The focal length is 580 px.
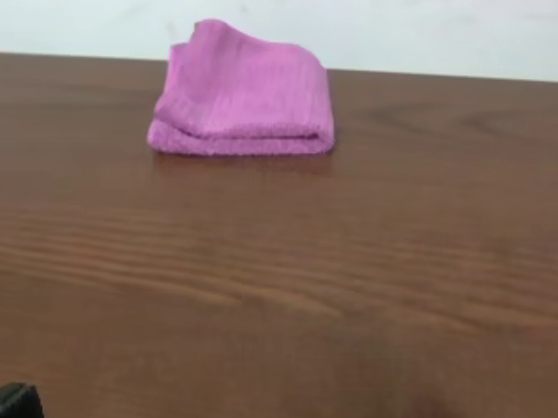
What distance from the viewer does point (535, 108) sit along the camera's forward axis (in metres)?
0.53

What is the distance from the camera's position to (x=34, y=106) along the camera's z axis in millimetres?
564

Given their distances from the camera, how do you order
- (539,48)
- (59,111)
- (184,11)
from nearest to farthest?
(59,111), (539,48), (184,11)

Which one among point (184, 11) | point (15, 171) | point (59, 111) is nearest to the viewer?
point (15, 171)

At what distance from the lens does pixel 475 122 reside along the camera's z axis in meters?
0.51

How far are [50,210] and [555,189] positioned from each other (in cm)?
37.3

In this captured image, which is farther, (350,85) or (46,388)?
(350,85)

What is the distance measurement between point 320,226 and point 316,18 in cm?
31.8

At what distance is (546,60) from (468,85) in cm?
9.9

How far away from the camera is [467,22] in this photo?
59.2cm

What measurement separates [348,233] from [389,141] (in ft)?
0.43

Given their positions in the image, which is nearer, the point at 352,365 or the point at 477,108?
the point at 352,365

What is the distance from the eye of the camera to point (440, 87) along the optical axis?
22.54 inches

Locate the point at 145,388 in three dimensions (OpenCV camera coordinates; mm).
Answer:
(-67, 91, 292)

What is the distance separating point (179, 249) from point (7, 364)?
0.12 meters

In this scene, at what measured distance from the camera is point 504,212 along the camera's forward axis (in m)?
0.40

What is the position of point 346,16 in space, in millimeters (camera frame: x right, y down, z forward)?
(74, -207, 617)

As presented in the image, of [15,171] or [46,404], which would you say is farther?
[15,171]

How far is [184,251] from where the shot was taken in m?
0.38

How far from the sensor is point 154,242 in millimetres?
388

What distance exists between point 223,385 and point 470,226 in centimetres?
20.3

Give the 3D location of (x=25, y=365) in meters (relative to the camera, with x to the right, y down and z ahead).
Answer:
(-0.134, 0.083, 0.307)

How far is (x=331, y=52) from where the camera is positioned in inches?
25.27
